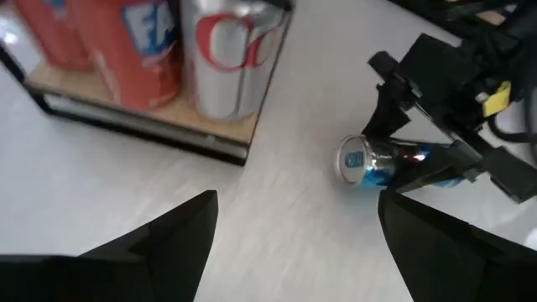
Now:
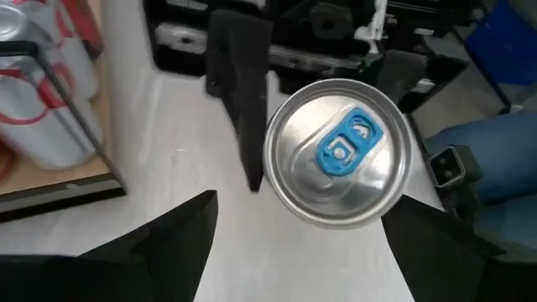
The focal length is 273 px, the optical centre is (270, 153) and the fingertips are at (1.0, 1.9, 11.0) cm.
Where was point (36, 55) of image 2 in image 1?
[284, 12]
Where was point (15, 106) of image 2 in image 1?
[221, 49]
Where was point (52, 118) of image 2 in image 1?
[238, 72]
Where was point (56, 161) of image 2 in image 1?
[210, 109]
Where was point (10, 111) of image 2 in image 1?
[214, 52]
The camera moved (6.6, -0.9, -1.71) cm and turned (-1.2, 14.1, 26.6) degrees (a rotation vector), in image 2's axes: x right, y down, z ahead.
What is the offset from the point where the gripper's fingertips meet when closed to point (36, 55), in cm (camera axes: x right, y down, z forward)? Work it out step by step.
In image 1: (284, 12)
Lens distortion: small
Without the rotation = (284, 12) rotated by (1.2, -14.1, -26.6) degrees = (148, 23)
Parallax in x = 148 − 36 = 112 px
Pixels from centre = 148 − 270 = -122 px
Depth = (focal length × move right − pixels from centre × move ahead) / parallax = (273 × 6.6 − (-122) × (-1.71)) / 112 = (1801.8 − 208.62) / 112 = 1593.18 / 112 = 14.2 cm
Right of the camera ≈ -12.4 cm
Down from the camera ≈ -5.2 cm
Offset = (right, down, depth) − fingertips = (-12.4, -5.2, 14.2) − (1.0, 1.9, 11.0) = (-13.4, -7.1, 3.2) cm
Between the fingers? no
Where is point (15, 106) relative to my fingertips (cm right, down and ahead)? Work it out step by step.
In image 1: (221, 49)
Lens distortion: small
Without the rotation = (221, 49) rotated by (1.2, -14.1, -26.6) degrees = (99, 85)
Parallax in x = 99 − 15 = 84 px
Pixels from centre = 99 − 270 = -171 px
Depth = (focal length × move right − pixels from centre × move ahead) / parallax = (273 × 6.6 − (-171) × (-1.71)) / 84 = (1801.8 − 292.41) / 84 = 1509.39 / 84 = 18.0 cm
Right of the camera ≈ -17.1 cm
Down from the camera ≈ -3.1 cm
Offset = (right, down, depth) − fingertips = (-17.1, -3.1, 18.0) − (1.0, 1.9, 11.0) = (-18.1, -5.0, 7.0) cm
Between the fingers? no
